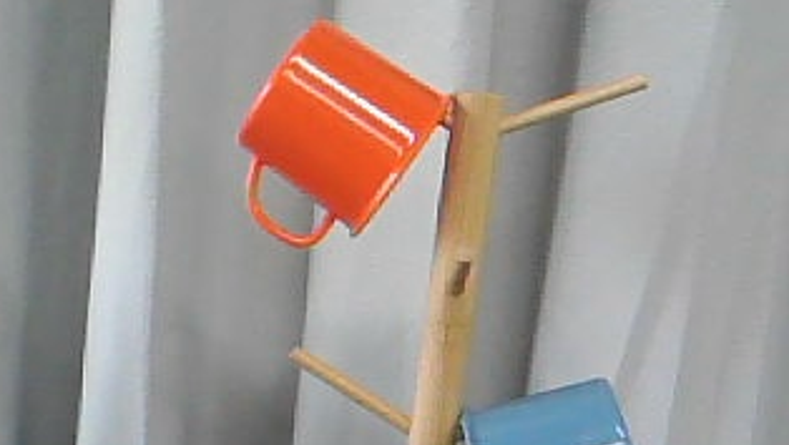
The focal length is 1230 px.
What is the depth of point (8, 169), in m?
0.764
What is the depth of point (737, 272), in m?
0.652
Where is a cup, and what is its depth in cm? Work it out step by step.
Location: (340, 119)
Opposite edges: (260, 96), (393, 187)
Size in the image = √((393 - 260)² + (187 - 96)²) = 161 px
Real size ≈ 6.7 cm
Depth = focal length · real size / size in the image = 1230 · 6.7 / 161 = 51.2 cm
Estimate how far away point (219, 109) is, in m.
0.717
